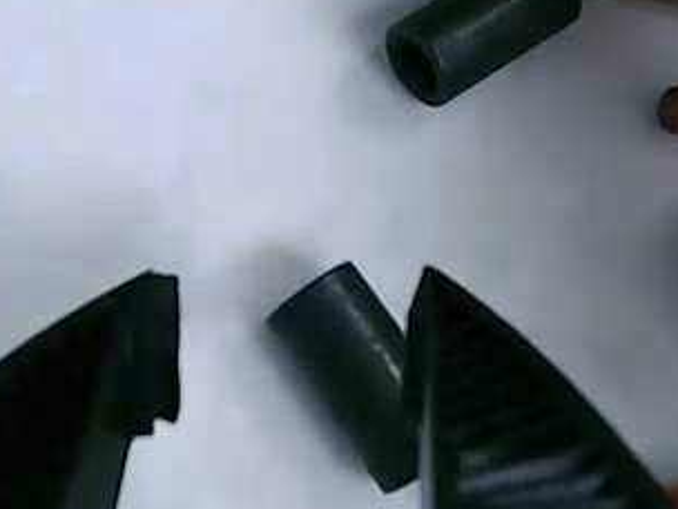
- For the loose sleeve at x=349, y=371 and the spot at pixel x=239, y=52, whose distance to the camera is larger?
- The spot at pixel x=239, y=52
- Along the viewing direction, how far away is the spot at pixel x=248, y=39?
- 0.194 metres
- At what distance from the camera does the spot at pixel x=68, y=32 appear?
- 0.187 metres
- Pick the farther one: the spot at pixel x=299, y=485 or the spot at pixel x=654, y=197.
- The spot at pixel x=654, y=197
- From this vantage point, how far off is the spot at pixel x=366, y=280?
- 0.172 metres
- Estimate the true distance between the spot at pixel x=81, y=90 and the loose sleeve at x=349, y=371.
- 0.073 metres
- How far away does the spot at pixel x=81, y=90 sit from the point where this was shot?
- 0.184 metres
